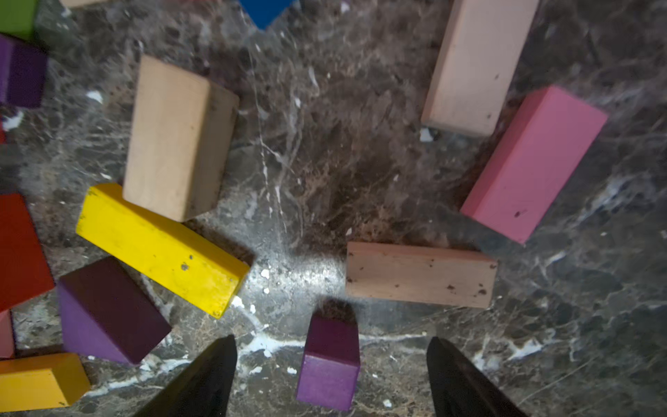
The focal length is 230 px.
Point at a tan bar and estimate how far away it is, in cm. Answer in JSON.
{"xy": [420, 275], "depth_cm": 12.2}
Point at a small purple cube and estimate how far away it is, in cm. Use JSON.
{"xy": [329, 360], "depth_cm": 11.7}
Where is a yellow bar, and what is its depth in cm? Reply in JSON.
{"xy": [162, 249], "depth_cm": 12.8}
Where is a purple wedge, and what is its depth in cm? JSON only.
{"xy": [107, 310], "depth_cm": 13.3}
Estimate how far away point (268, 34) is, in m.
0.115
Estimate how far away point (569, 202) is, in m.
0.122
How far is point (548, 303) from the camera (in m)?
0.135
